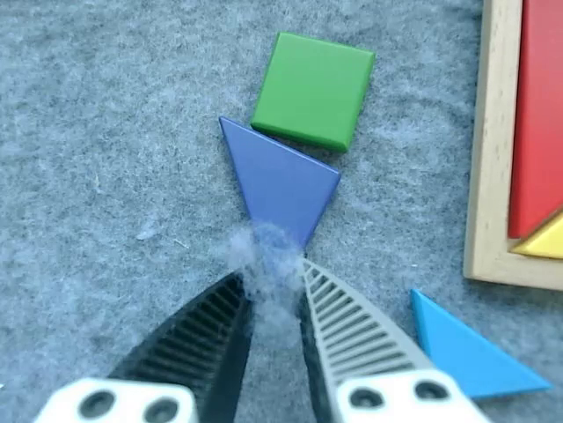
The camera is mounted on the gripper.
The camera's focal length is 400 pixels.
<question>Tell me the distance from the viewpoint to the surface at (87, 29).
A) 460mm
B) 91mm
C) 268mm
D) 156mm</question>
<answer>D</answer>
<question>Along the viewing direction, how far away is the dark blue triangle near (281, 181)?
A) 131mm
B) 248mm</question>
<answer>A</answer>
<question>Find the distance between the green square near (312, 90) and the camera.
A) 133mm
B) 326mm
C) 208mm</question>
<answer>A</answer>
<question>For this image, determine the depth of the surface at (461, 226).
A) 132mm
B) 255mm</question>
<answer>A</answer>
<question>If I'm looking through this camera, how far away is the surface at (348, 65)?
A) 31mm
B) 65mm
C) 15mm
D) 133mm</question>
<answer>D</answer>
<question>Camera-to-surface at (276, 391) range?
A) 30mm
B) 272mm
C) 62mm
D) 130mm</question>
<answer>D</answer>
